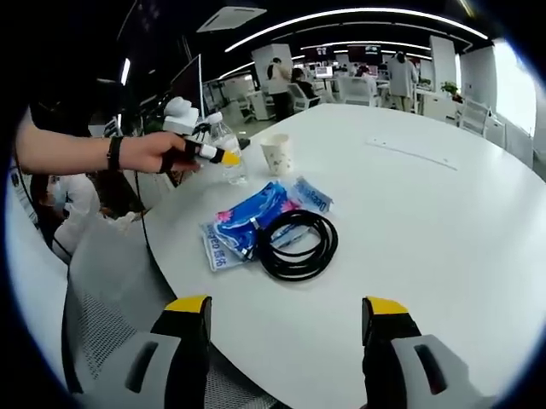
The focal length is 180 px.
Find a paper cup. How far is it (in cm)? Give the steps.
Pixel: (275, 146)
Opposite edges: (265, 158), (291, 151)
Size in the image = sqrt((291 - 265)^2 + (158 - 151)^2) = 27 px
Real size ≈ 5.7 cm
Depth = focal length * real size / size in the image = 180 * 5.7 / 27 = 38.0 cm
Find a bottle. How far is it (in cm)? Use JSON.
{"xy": [223, 136], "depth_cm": 34.5}
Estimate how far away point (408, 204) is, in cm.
26.1
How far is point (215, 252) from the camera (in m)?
0.254
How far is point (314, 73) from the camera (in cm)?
274.7
